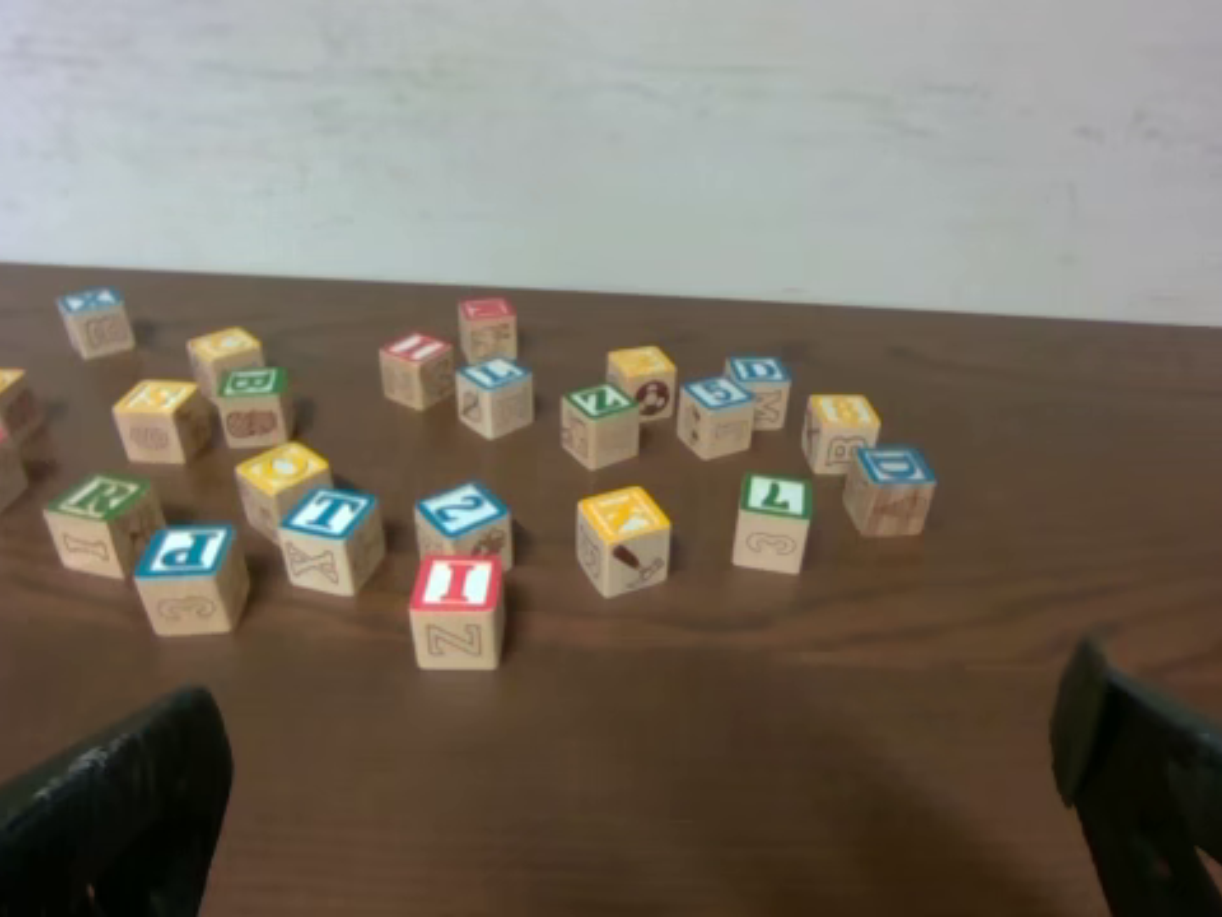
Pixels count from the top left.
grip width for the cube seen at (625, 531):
0.040 m
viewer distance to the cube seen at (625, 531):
0.329 m
